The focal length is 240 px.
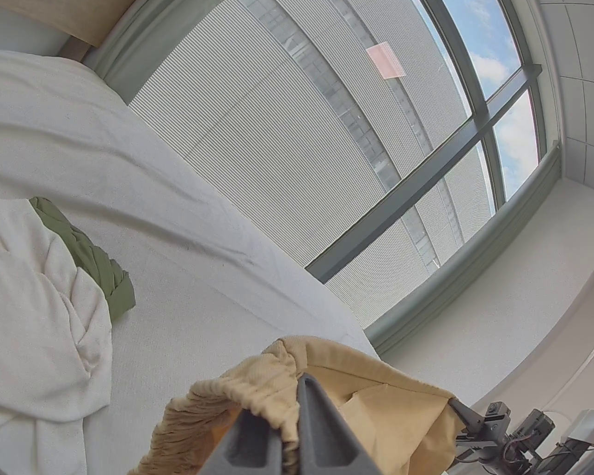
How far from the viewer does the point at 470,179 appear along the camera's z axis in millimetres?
1540

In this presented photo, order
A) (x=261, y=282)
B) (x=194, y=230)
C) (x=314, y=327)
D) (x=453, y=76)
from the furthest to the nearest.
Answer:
(x=453, y=76)
(x=314, y=327)
(x=261, y=282)
(x=194, y=230)

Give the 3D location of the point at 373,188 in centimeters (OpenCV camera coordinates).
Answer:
(46.4, -29.6, 141.1)

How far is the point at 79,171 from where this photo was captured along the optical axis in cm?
29.7

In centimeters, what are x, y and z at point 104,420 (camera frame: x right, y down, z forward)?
(-15.6, 14.8, 12.6)

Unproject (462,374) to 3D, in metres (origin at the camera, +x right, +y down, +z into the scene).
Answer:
(1.251, 1.002, 1.427)

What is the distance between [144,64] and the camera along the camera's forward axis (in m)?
0.698

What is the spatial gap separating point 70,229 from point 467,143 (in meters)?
1.829

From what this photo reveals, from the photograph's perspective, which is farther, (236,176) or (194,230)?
(236,176)

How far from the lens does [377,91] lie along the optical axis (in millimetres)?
1150

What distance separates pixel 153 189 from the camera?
486 mm

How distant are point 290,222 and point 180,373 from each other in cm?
113.0

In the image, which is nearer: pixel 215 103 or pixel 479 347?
pixel 215 103

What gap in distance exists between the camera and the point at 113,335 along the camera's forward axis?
194 millimetres

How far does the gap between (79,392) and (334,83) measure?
4.407 ft

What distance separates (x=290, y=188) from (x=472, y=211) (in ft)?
4.901

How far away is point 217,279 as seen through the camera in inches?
17.97

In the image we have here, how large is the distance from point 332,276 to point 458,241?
1156 millimetres

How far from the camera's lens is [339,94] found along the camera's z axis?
1105mm

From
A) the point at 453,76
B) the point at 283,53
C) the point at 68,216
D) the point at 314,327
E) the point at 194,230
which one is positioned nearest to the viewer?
the point at 68,216

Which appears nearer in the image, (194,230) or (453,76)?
(194,230)

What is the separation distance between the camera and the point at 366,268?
60.94 inches

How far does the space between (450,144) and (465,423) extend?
5.247 feet
